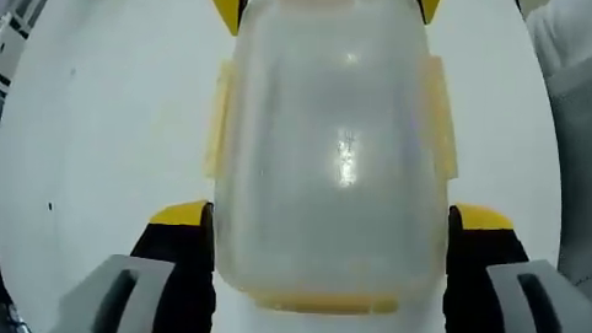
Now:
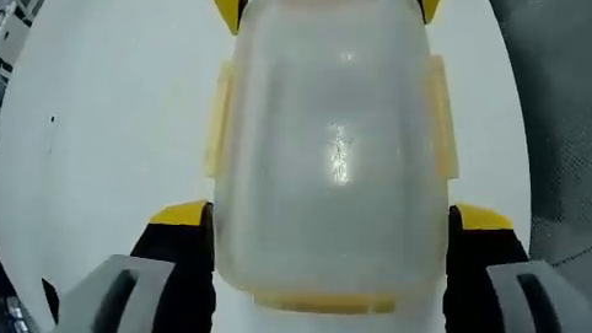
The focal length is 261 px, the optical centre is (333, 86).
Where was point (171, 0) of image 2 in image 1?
[161, 93]
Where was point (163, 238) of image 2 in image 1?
on the gripper
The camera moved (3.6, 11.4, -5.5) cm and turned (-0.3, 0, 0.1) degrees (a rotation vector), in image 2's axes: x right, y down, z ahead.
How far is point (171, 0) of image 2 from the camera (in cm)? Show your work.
Match in image 1: (161, 93)
Lens distortion: too large to triangulate
Depth by eye ≈ 27.0 cm
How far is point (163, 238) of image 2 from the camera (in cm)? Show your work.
Match in image 1: it moves with the camera, so can't triangulate
Depth by eye ≈ 6.5 cm
